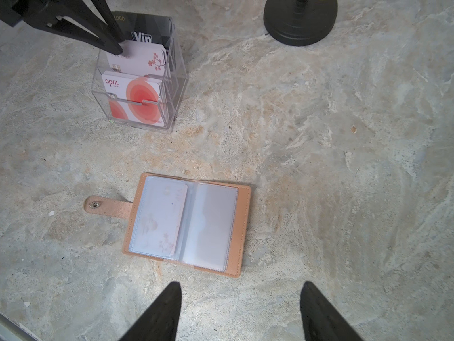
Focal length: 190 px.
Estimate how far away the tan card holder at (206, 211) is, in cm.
24.2
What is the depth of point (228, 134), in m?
0.286
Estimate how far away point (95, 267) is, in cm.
25.7
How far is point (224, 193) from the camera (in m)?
0.259
